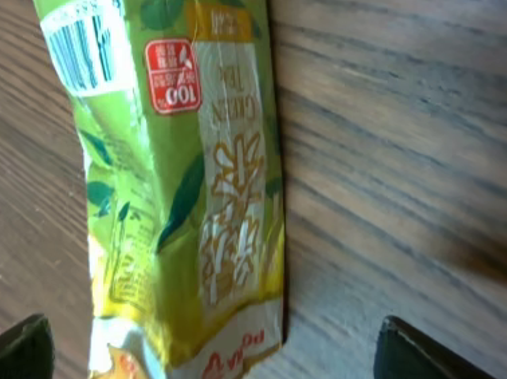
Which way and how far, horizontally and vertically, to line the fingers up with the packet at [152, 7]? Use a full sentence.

In the plane normal to the approach direction, the tool must move to align with the packet at [152, 7] by 0.5 inches to the left and 2.6 inches up.

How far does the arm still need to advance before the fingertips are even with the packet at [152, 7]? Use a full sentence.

The approach depth from the fingertips to the packet at [152, 7] is about 0.9 inches.

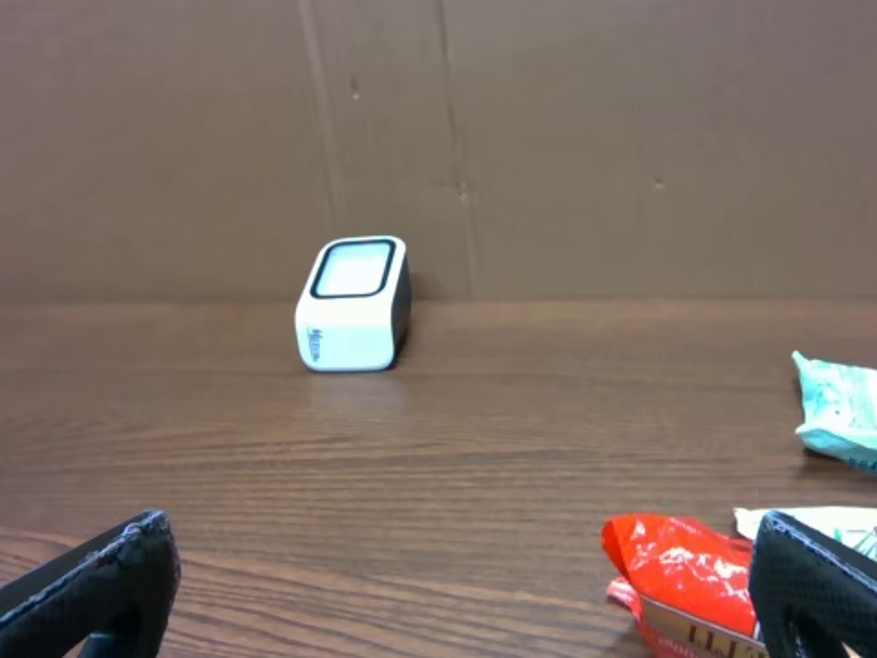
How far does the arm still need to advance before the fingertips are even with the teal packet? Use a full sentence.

The approach depth from the fingertips to the teal packet is about 8.9 inches.

